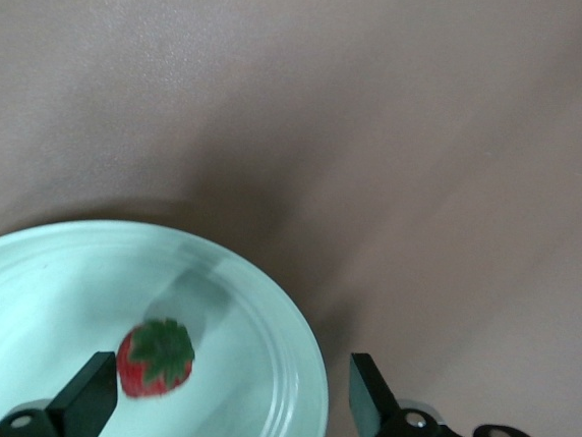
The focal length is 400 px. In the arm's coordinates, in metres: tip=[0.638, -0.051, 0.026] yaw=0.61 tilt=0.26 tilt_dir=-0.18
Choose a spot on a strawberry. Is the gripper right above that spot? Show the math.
Strawberry: at (156, 354)
Going straight down, the gripper lands at: (228, 328)
Gap right in the image ~ -0.032 m
Gap up in the image ~ 0.003 m
Image right, in the arm's axes = (cos(yaw), sin(yaw)) = (cos(0.61), sin(0.61)) = (0.820, 0.573)
Image up, in the arm's axes = (-sin(yaw), cos(yaw)) = (-0.573, 0.820)
Move = gap right * image right + gap up * image up = -0.032 * (0.820, 0.573) + 0.003 * (-0.573, 0.820) = (-0.028, -0.016) m
New position = tip + move = (0.638, -0.051) + (-0.028, -0.016) = (0.610, -0.067) m
Length of the move = sqrt((-0.028)**2 + (-0.016)**2) = 0.032 m
Lined up (within 0.02 m)? 0.032 >= 0.02, so no
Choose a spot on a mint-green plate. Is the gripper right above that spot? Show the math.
Mint-green plate: at (34, 299)
Going straight down, the gripper lands at: (228, 328)
Gap right in the image ~ -0.083 m
Gap up in the image ~ 0.025 m
Image right, in the arm's axes = (cos(yaw), sin(yaw)) = (cos(0.61), sin(0.61)) = (0.820, 0.573)
Image up, in the arm's axes = (-sin(yaw), cos(yaw)) = (-0.573, 0.820)
Move = gap right * image right + gap up * image up = -0.083 * (0.820, 0.573) + 0.025 * (-0.573, 0.820) = (-0.082, -0.027) m
New position = tip + move = (0.638, -0.051) + (-0.082, -0.027) = (0.556, -0.078) m
Length of the move = sqrt((-0.082)**2 + (-0.027)**2) = 0.086 m
Lined up (within 0.02 m)? 0.086 >= 0.02, so no
